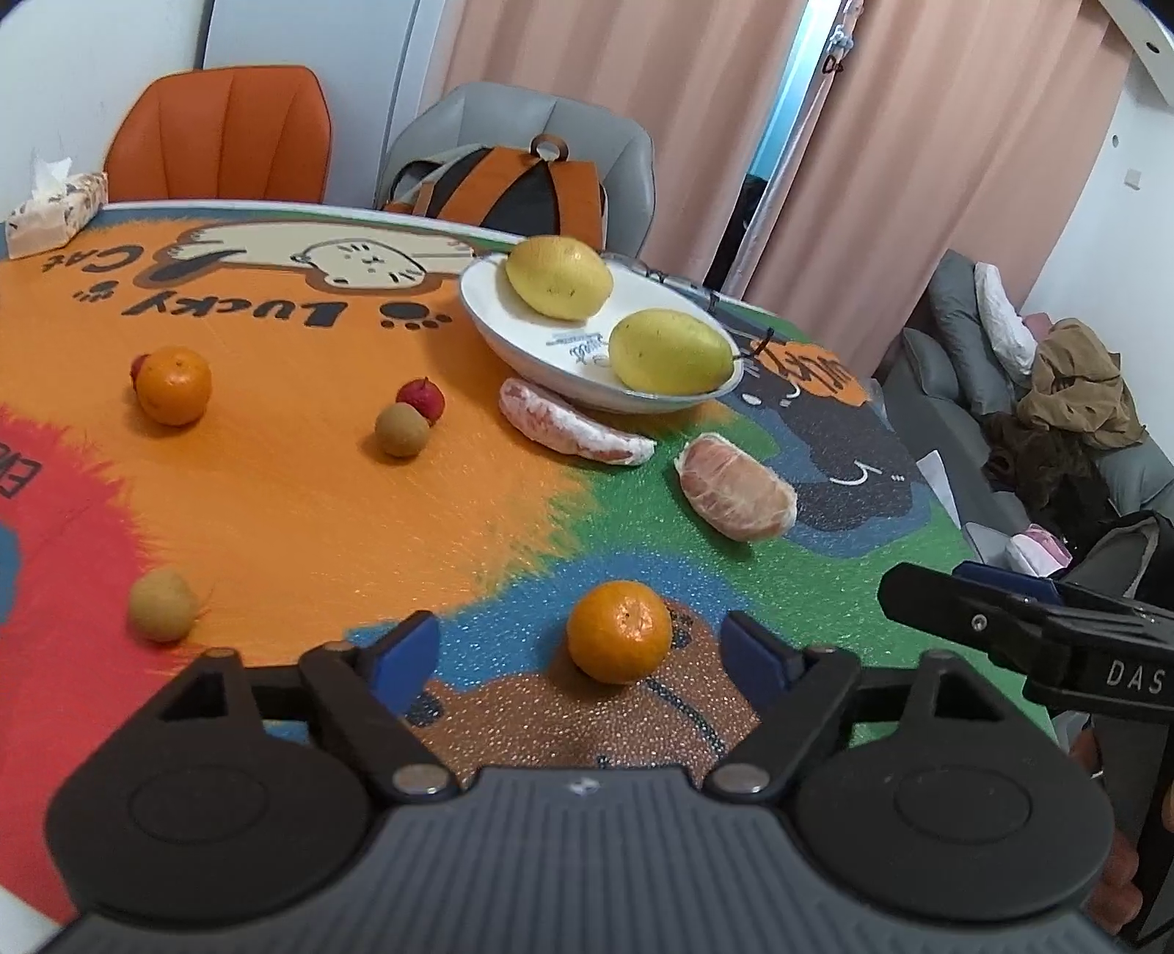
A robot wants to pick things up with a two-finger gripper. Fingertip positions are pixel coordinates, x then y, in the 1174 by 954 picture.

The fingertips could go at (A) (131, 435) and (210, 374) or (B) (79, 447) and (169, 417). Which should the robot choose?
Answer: A

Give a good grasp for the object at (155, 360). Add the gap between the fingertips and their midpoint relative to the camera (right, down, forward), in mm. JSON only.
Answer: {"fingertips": [[125, 423], [231, 391]], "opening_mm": 65, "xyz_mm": [-212, -43, 227]}

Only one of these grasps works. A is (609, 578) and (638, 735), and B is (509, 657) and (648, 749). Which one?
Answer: A

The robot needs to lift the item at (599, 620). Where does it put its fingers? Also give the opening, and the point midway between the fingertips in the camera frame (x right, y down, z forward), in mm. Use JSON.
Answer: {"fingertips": [[544, 608], [674, 689]], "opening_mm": 61, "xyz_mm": [11, 63, 209]}

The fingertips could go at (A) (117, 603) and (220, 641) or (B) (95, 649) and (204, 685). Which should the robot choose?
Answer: A

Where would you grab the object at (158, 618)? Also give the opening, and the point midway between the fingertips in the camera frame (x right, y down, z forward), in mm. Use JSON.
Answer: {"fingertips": [[117, 647], [216, 585]], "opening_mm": 51, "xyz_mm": [-157, 48, 158]}

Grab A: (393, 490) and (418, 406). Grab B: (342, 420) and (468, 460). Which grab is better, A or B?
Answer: B

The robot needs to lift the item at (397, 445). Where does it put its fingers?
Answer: [[357, 445], [442, 437]]

